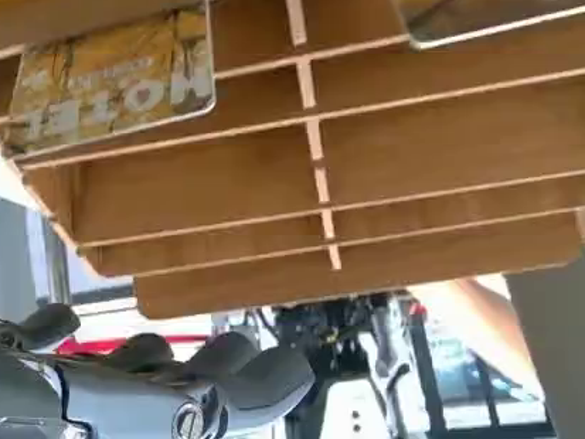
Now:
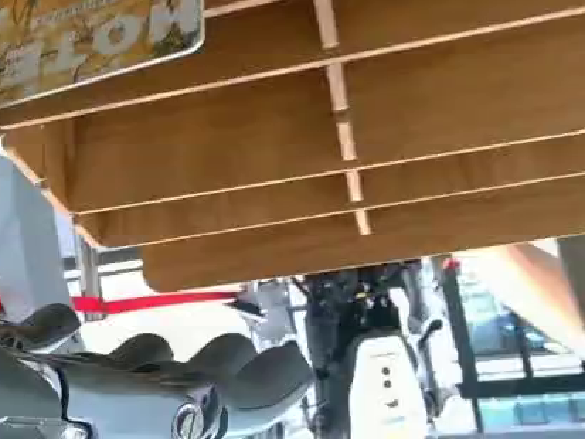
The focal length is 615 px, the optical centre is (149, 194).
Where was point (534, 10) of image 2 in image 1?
[472, 83]
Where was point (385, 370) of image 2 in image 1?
[355, 414]
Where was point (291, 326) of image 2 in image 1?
hidden
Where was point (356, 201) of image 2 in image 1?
[329, 238]
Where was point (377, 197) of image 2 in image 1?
[347, 235]
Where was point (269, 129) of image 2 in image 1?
[255, 174]
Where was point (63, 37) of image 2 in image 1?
[97, 95]
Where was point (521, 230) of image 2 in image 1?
[472, 266]
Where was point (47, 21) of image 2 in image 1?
[83, 82]
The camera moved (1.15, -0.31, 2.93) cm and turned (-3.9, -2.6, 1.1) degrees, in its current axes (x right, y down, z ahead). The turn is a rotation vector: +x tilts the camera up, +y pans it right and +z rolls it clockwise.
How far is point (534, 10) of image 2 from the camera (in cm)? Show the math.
Match in image 1: (472, 83)
Lens distortion: small
Corrected for the turn = (472, 83) rotated by (3.9, 2.6, -1.1) degrees = (511, 29)
Shift in x = 511 − 534 = -23 px
Pixels from centre = 511 − 149 = 362 px
Depth = (focal length × move right − pixels from centre × move ahead) / shift = (615 × 1.15 − 362 × 2.93) / (-23) = (707.25 − 1060.66) / (-23) = -353.41 / (-23) = 15.4 cm
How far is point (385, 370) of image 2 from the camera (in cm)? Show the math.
Match in image 1: (355, 414)
Lens distortion: small
Corrected for the turn = (355, 414) rotated by (3.9, 2.6, -1.1) degrees = (385, 367)
Shift in y = 367 − 370 = -3 px, too small to triangulate
Depth by eye ≈ 199.1 cm
